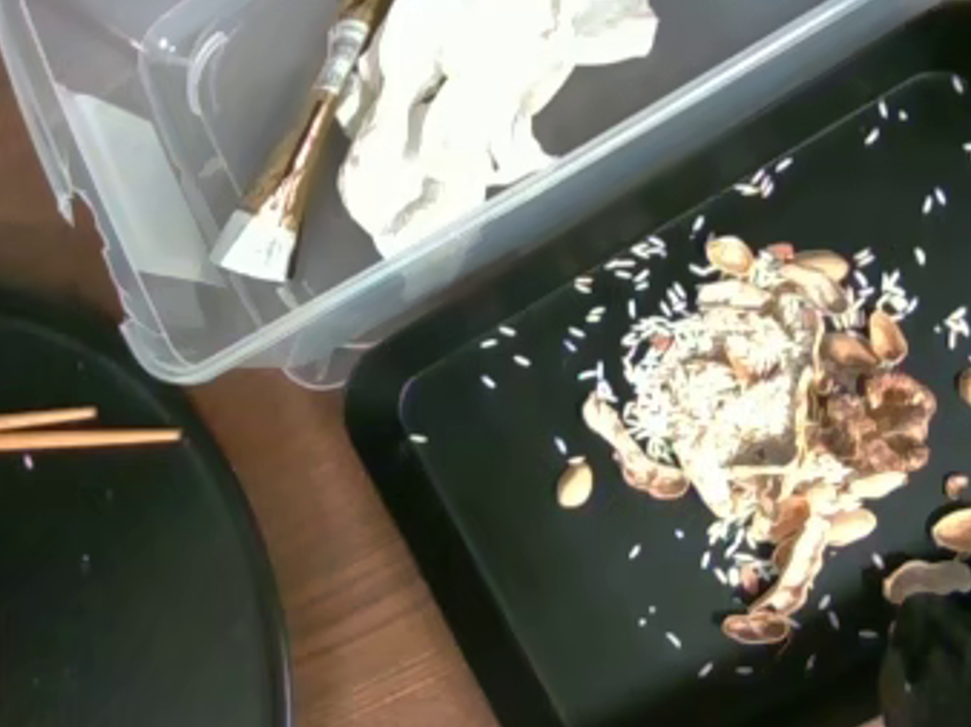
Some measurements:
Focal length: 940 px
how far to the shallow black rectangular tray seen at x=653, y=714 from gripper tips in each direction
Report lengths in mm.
right 79, down 211 and forward 177

